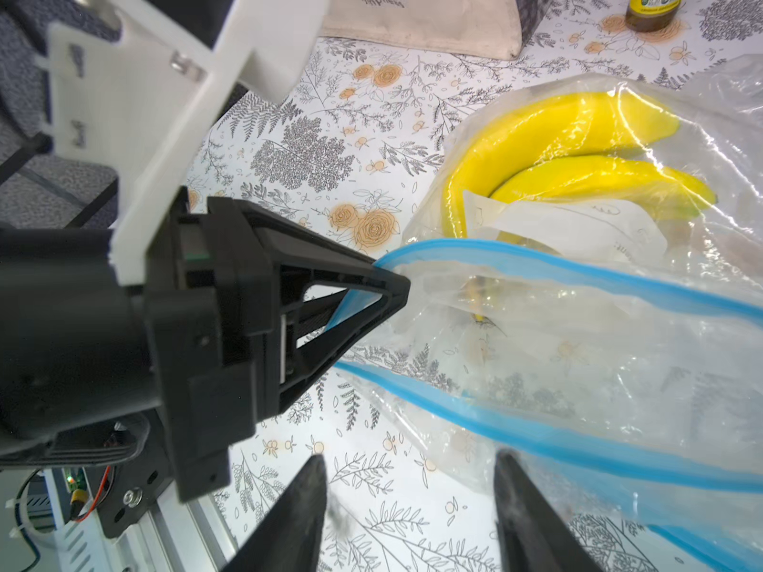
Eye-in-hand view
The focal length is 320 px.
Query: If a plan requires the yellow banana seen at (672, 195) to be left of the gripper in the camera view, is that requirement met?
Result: No.
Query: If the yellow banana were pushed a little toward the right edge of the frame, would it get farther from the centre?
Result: Yes.
